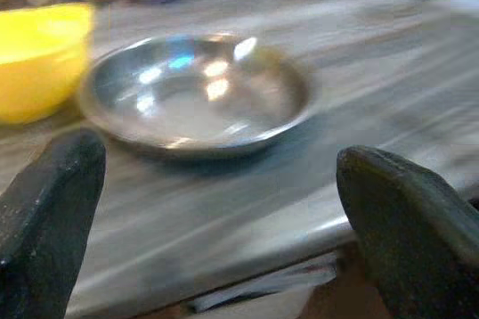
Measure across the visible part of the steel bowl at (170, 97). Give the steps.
Real size ~ 15.0 cm
Edges: (79, 101), (311, 92)
Apparent size = sqrt((311 - 79)**2 + (101 - 92)**2) = 232 px
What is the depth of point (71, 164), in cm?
7.8
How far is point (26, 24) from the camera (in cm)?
27.7
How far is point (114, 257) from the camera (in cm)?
16.8
